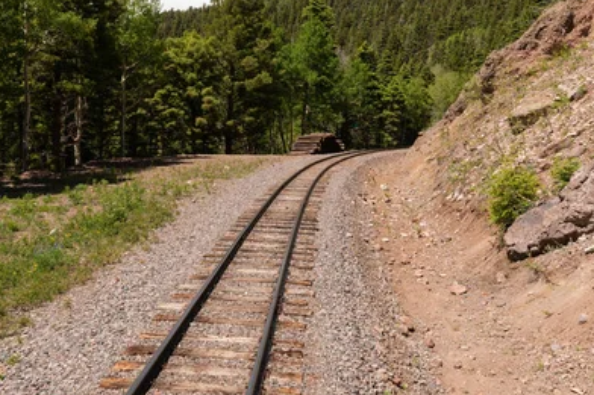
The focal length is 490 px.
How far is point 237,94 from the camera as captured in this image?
37835 millimetres

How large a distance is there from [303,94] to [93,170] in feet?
79.3

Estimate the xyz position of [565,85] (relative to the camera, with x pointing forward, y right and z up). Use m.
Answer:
(14.28, 7.65, 3.23)

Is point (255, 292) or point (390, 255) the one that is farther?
point (390, 255)

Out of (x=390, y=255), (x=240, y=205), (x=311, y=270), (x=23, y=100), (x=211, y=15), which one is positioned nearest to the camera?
(x=311, y=270)

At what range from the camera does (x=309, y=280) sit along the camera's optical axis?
31.8ft

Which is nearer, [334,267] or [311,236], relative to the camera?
[334,267]

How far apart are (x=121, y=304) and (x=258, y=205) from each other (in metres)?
7.52

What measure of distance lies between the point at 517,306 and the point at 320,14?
41.8m

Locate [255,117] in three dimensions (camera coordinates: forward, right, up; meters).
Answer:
(38.80, -3.38, 6.49)

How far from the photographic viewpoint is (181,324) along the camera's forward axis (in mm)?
7419

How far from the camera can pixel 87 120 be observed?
38.3 meters

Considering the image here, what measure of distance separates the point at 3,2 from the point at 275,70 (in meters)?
20.6

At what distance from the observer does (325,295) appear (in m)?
9.12

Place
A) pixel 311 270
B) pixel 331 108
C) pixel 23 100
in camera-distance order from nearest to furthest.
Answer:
pixel 311 270, pixel 23 100, pixel 331 108

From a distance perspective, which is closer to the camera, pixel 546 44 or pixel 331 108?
pixel 546 44

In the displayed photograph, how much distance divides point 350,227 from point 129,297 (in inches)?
268

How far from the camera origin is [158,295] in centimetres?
892

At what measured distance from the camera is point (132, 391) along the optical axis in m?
5.70

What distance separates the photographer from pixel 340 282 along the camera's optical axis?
32.3 ft

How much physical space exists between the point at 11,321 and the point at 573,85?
580 inches

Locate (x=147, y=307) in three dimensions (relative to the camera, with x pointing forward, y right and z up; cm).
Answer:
(842, -259, -191)

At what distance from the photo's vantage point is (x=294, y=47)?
137 feet
